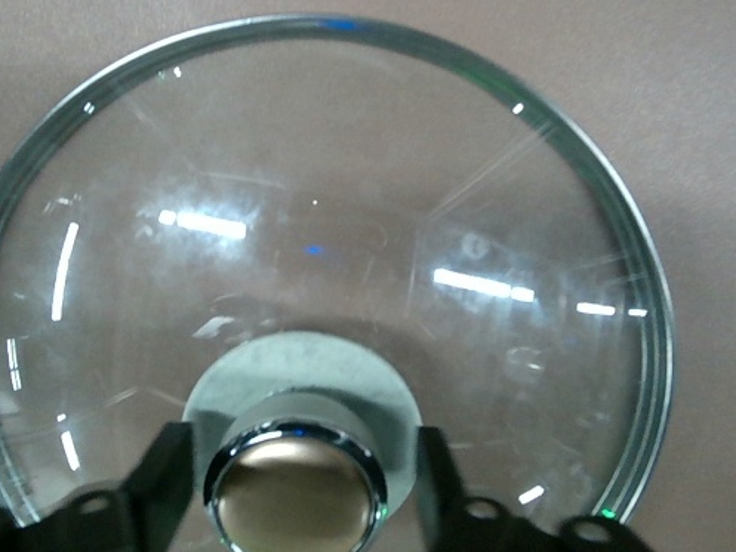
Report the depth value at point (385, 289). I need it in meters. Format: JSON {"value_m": 0.188}
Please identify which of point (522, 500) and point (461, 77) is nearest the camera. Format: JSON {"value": "point (461, 77)"}
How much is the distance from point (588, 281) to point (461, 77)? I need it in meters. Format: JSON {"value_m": 0.078}
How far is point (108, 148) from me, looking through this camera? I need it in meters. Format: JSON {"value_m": 0.173}
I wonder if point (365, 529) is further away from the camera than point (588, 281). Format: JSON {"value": false}
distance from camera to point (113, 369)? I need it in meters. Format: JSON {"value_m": 0.193}
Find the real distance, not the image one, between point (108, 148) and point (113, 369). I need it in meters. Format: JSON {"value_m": 0.075}
